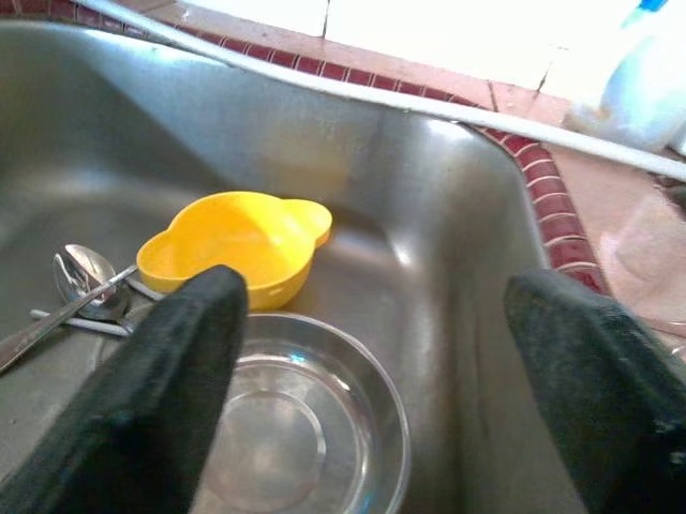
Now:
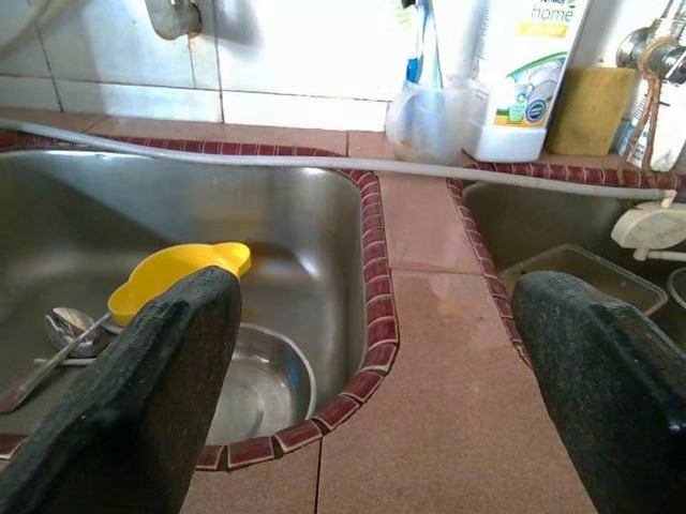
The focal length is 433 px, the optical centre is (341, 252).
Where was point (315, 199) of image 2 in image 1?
[434, 165]
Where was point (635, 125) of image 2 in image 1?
out of view
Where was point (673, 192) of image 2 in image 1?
out of view
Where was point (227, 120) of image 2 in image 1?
[328, 35]
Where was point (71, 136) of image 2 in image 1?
[123, 14]
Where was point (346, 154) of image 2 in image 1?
[496, 110]
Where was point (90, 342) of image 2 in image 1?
[107, 299]
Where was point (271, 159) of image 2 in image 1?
[390, 96]
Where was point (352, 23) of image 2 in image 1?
out of view
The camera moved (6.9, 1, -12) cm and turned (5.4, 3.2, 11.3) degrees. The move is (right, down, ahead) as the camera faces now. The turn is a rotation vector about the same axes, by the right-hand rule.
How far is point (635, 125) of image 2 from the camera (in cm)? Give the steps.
Match in image 1: out of view, so can't triangulate
Estimated depth ≈ 46.8 cm
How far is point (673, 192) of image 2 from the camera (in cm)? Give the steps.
Match in image 1: out of view, so can't triangulate
Estimated depth ≈ 43.9 cm
